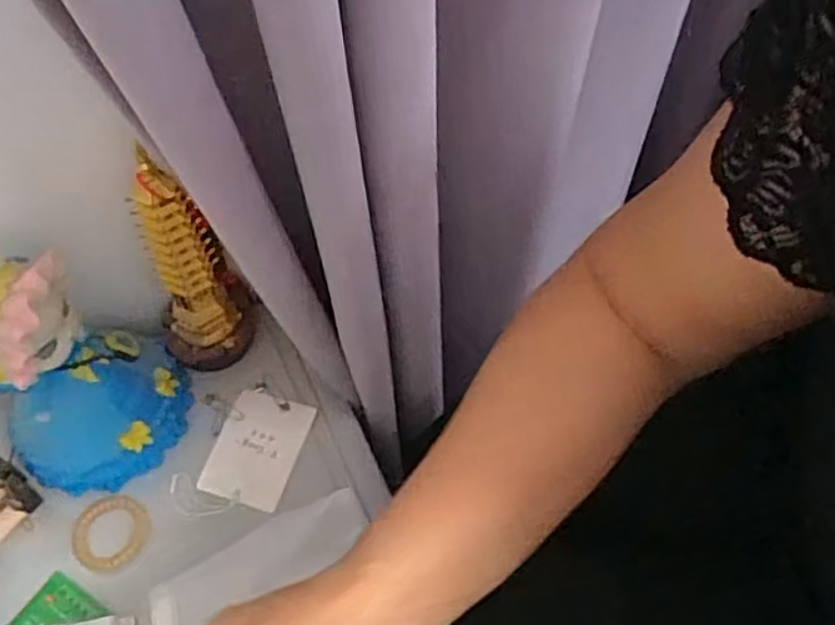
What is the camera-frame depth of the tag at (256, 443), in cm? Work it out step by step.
Opposite edges: (277, 397), (232, 502)
True size across the view ~ 9.2 cm
Size in pixels = sqrt((277 - 232)**2 + (502 - 397)**2) = 114 px
Focal length ~ 760 px
Depth = focal length * true size / size in pixels = 760 * 9.2 / 114 = 61.3 cm
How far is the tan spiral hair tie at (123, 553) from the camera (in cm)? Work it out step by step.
Opposite edges: (71, 533), (151, 533)
True size across the view ~ 6.1 cm
Size in pixels = 151 - 71 = 80 px
Depth = focal length * true size / size in pixels = 760 * 6.1 / 80 = 58.0 cm
